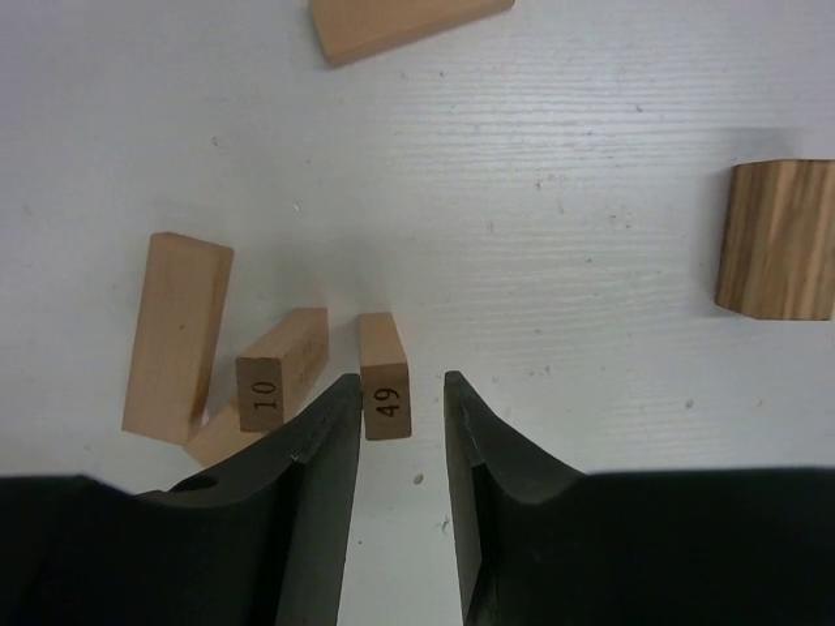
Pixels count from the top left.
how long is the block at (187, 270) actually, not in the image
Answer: 9.0 centimetres
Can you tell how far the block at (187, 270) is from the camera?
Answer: 20.9 centimetres
